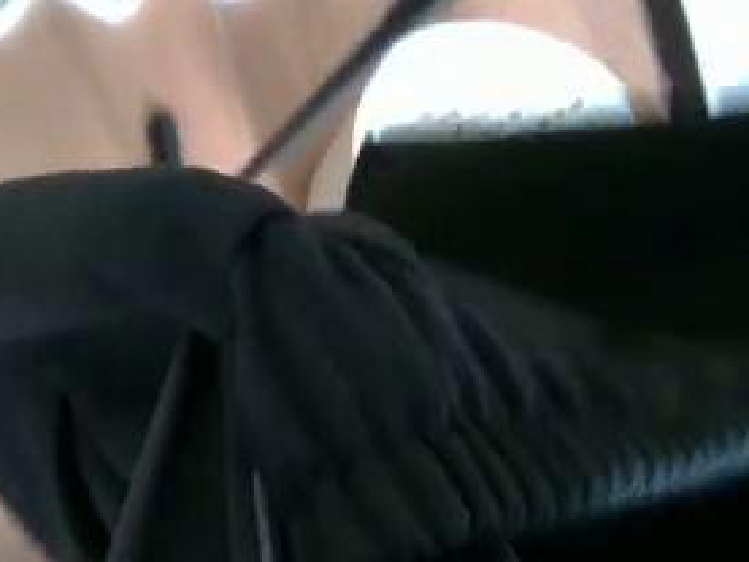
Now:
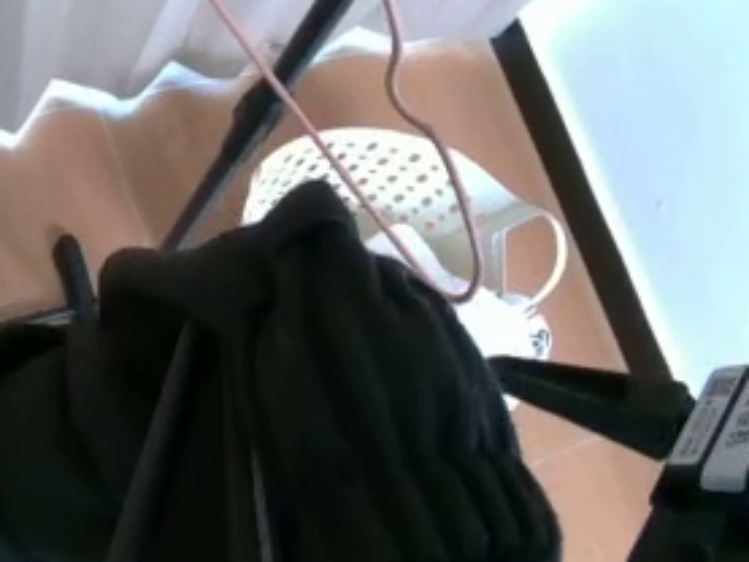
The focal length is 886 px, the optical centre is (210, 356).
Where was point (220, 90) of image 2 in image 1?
out of view
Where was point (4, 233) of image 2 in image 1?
[100, 102]
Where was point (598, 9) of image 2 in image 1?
out of view
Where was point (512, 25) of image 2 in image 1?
out of view
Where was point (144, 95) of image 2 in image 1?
out of view
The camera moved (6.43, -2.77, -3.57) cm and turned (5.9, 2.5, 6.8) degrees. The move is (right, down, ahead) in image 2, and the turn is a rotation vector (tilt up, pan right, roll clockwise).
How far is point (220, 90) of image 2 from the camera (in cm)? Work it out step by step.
Same point in image 1: out of view, so can't triangulate
Depth by eye ≈ 157.9 cm
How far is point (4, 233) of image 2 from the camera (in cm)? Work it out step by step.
Same point in image 1: (100, 102)
Lens distortion: small
With the camera's turn undone = (100, 102) rotated by (-5.9, -2.5, -6.8) degrees = (40, 213)
Disparity in x = 40 − 4 = 36 px
Pixels from centre = 40 − 210 = -170 px
Depth = (focal length × move right − pixels from centre × move ahead) / disparity = (886 × 6.43 − (-170) × (-3.57)) / 36 = (5696.98 − 606.9) / 36 = 5090.08 / 36 = 141.4 cm
